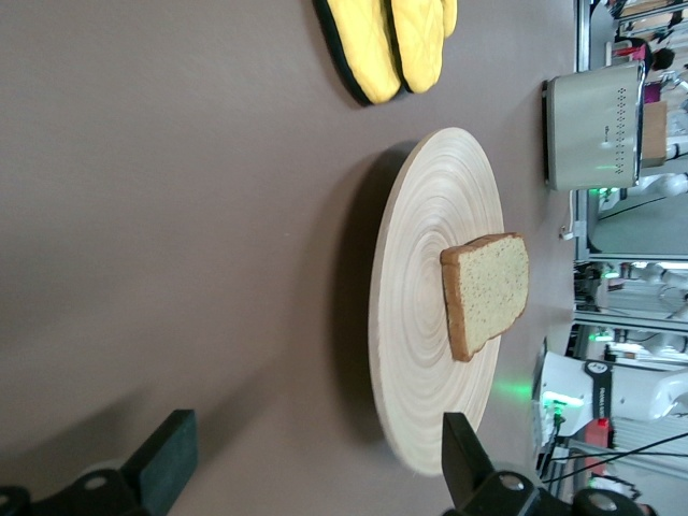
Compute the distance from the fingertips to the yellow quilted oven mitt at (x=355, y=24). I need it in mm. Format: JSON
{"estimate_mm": 230}
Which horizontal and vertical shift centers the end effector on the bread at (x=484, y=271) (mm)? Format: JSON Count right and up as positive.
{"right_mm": 146, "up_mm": 31}
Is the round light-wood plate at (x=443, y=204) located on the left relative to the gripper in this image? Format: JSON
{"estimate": false}
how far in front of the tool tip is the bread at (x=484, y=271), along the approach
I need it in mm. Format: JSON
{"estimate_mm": 254}
